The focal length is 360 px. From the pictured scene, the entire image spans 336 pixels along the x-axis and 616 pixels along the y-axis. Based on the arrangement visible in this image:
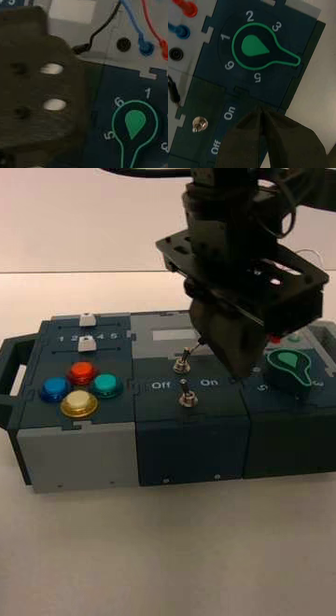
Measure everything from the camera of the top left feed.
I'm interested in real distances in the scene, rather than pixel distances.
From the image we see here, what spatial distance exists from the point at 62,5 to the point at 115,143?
0.153m

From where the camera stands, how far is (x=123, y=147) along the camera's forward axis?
0.305 m

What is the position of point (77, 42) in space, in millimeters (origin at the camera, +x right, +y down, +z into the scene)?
(-5, -40, 368)

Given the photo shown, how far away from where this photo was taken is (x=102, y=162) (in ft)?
1.089

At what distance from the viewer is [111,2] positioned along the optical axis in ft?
1.181

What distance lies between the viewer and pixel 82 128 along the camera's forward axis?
15.3 centimetres

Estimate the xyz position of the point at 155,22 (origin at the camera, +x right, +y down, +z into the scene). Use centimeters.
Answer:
(6.8, -5.8, 33.6)

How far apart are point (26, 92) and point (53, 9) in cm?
24.6

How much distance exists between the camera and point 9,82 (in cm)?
15.6

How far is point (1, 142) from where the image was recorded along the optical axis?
0.490ft

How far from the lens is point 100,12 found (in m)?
0.363

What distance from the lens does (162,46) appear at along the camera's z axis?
312 mm

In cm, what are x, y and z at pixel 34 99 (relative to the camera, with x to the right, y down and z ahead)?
(-1.9, 0.6, 15.2)

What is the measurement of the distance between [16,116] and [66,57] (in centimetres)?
3.1

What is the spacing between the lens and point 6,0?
41.2 cm
